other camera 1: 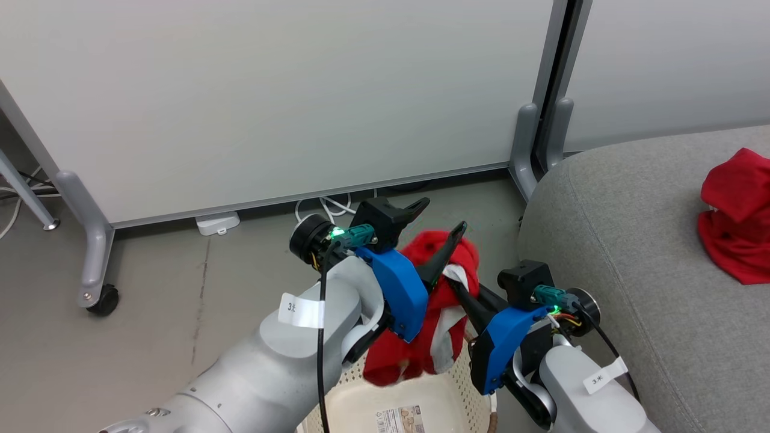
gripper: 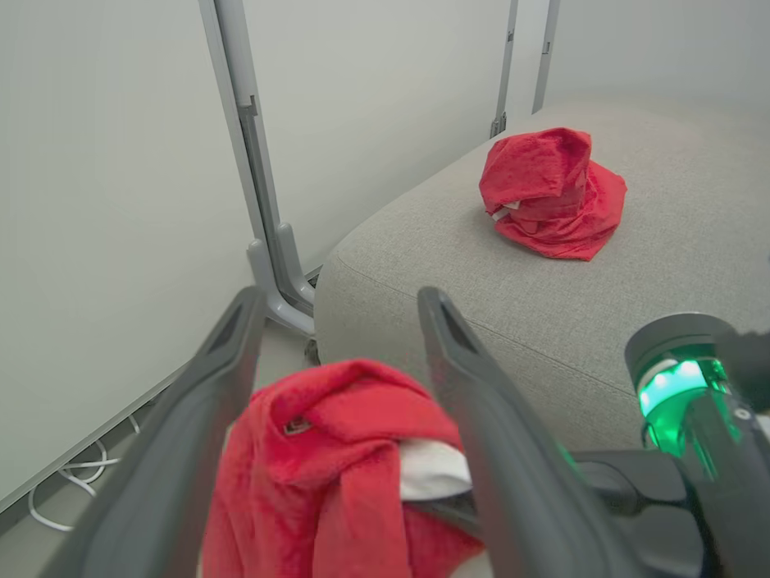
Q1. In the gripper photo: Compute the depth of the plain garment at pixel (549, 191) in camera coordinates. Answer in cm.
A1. 42.3 cm.

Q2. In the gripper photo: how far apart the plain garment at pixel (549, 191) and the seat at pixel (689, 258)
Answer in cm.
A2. 18.8 cm.

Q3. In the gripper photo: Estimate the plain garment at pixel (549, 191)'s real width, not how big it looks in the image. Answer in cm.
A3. 17.4 cm.

